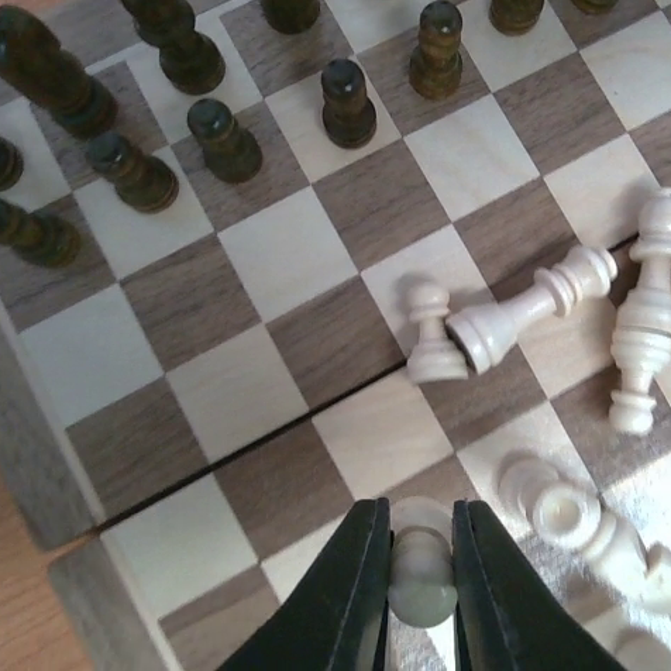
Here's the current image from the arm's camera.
L/R of the board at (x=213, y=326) w.r.t. gripper: left
remaining TCP advance to the board (cm): 6.9
required vertical TCP shift to the board, wrist frame (cm): 0.8 up
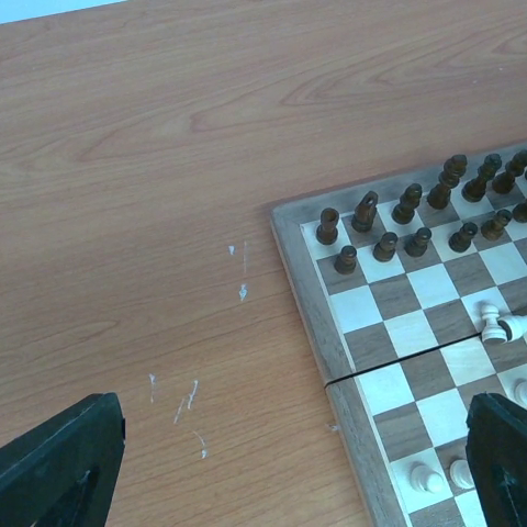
L/R of the board at (x=400, y=412) w.r.t. gripper: right
remaining TCP advance to the pawn at (x=524, y=211) (cm): 24.9
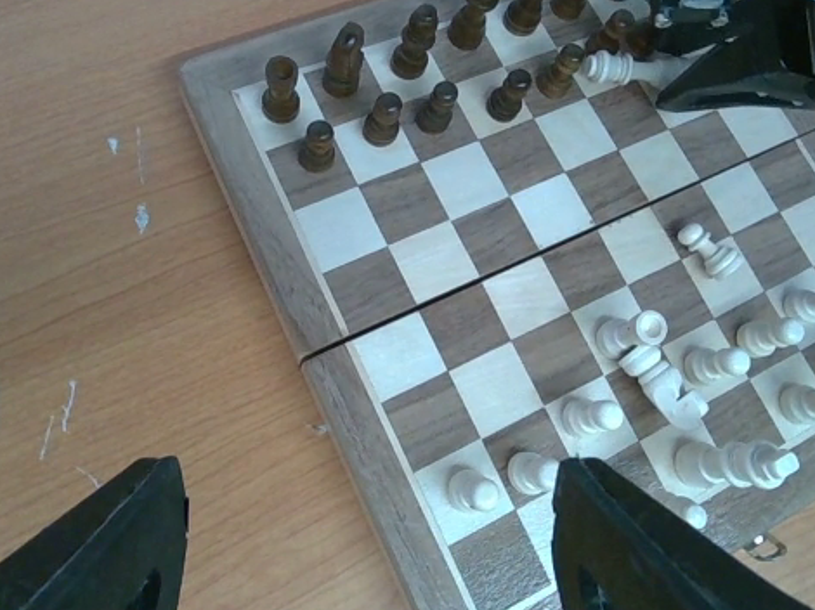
L/R of the pawn at (x=555, y=77) w.r.t. gripper: right
remaining TCP advance to the pawn at (x=555, y=77) (cm): 24.5
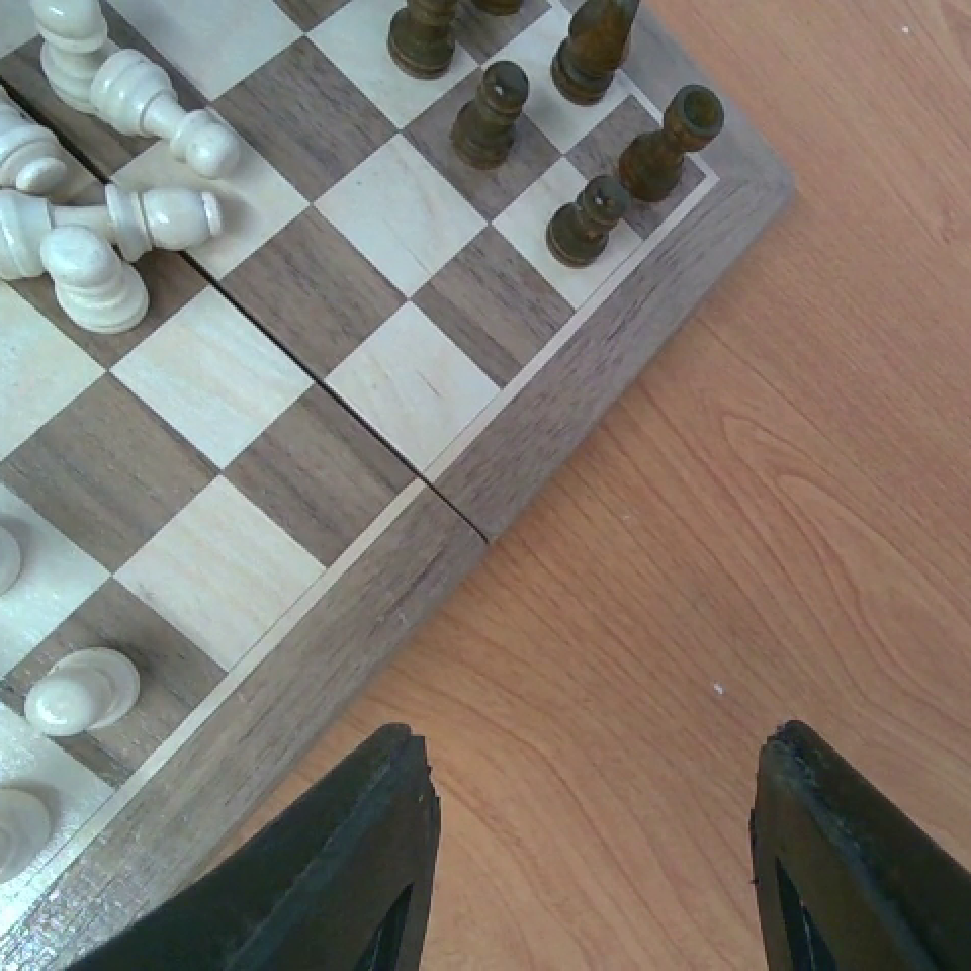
L/R of the board at (x=357, y=379) w.r.t. gripper: left
remaining TCP advance to the board at (x=357, y=379) (cm): 10.2
